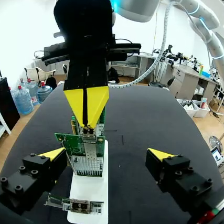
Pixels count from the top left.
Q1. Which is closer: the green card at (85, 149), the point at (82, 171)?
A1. The green card at (85, 149)

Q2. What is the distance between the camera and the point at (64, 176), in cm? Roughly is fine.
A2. 21 cm

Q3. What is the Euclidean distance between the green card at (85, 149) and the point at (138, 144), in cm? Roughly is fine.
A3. 20 cm

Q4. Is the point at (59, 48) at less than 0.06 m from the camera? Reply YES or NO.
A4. NO

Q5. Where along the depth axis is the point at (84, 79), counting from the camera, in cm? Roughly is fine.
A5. 12 cm

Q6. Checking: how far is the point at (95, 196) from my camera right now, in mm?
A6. 178 mm

